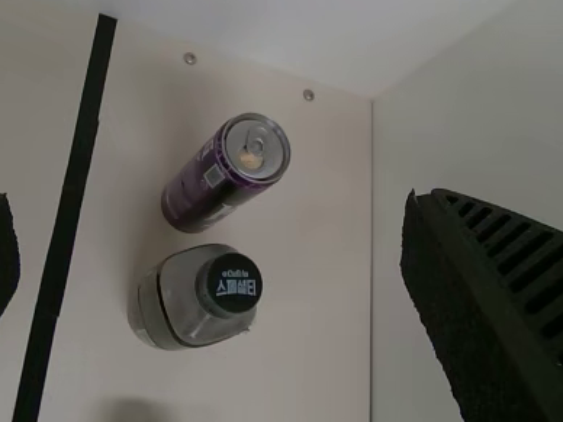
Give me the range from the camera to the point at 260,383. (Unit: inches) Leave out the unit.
20.5

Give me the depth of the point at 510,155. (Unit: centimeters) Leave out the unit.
47.0

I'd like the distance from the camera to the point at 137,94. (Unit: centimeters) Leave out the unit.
53.8

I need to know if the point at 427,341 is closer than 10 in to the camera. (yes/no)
No

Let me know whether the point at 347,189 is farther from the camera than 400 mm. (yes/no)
Yes

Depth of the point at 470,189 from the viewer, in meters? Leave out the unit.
0.504

